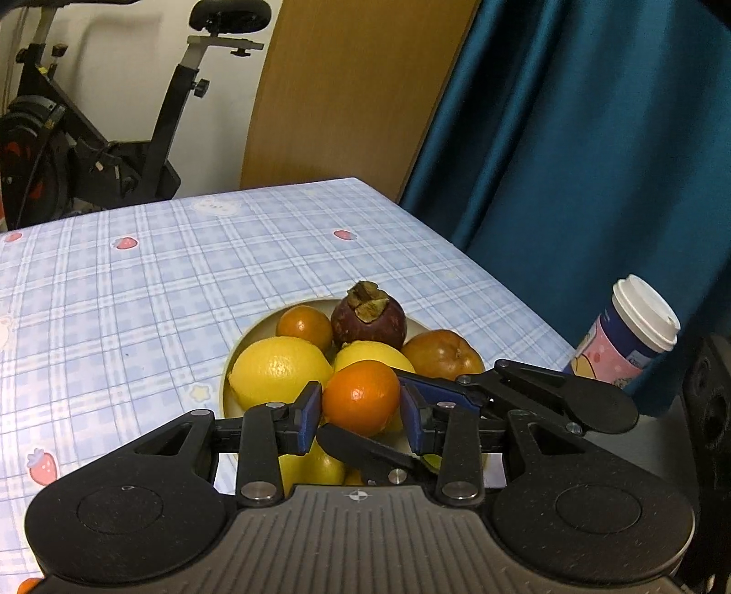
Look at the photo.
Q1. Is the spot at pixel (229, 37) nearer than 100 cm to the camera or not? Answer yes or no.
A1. yes

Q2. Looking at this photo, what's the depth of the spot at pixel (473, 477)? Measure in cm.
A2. About 6.3 cm.

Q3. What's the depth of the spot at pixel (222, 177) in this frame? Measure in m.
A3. Estimated at 1.102 m.

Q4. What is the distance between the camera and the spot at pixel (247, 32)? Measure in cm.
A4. Maybe 59.2 cm.

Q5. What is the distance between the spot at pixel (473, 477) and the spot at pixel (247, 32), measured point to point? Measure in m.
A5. Looks like 0.936 m.

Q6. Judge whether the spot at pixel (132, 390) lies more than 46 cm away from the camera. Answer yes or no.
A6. no

